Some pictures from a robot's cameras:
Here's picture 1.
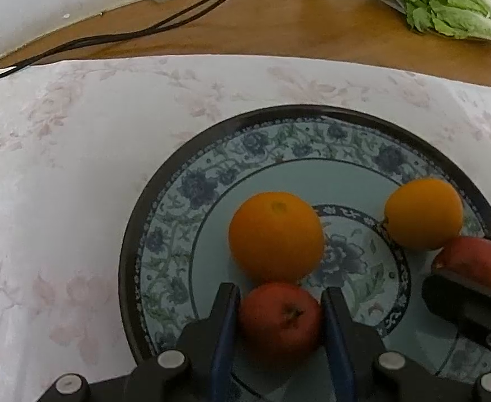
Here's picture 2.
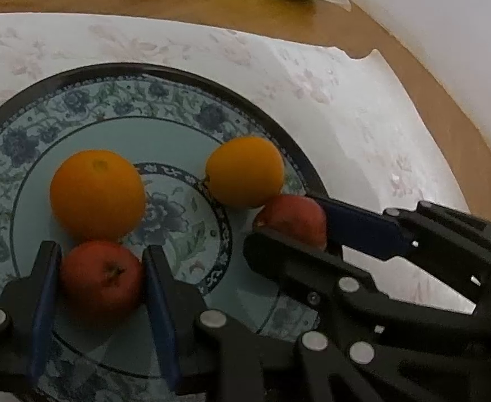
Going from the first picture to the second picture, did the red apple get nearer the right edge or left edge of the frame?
left edge
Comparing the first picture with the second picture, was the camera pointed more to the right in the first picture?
no
